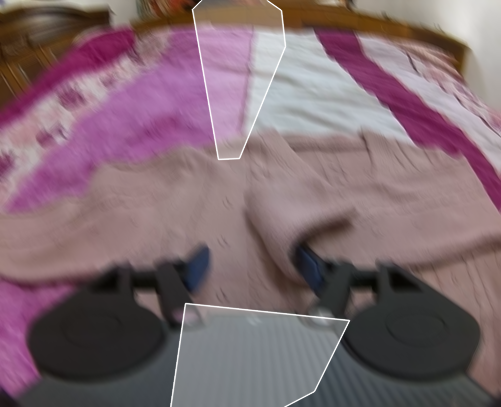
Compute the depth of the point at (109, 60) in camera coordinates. 81.4 cm.
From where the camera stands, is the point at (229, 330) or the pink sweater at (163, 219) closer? The point at (229, 330).
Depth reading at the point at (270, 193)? 20.8 cm.
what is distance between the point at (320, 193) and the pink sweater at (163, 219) 15.6 cm.
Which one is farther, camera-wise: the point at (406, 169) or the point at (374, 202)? The point at (406, 169).
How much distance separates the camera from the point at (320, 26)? 184.1 cm.
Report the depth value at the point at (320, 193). 21.5 cm.
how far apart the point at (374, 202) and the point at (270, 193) 11.5 cm.
